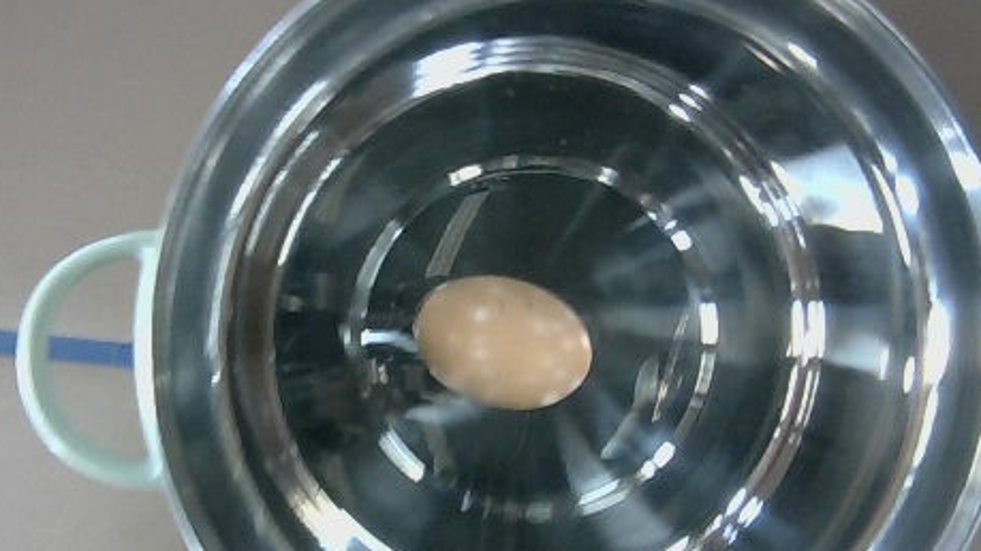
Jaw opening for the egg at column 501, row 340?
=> 6.0 centimetres
